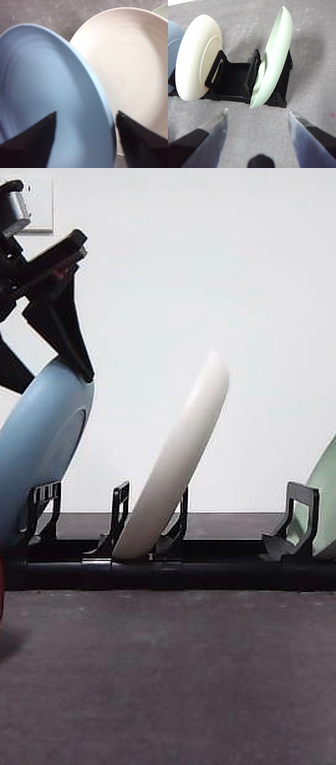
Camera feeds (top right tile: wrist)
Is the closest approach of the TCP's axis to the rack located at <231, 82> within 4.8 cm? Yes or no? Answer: No.
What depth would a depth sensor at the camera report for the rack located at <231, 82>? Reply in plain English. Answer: About 43.5 cm from the camera.
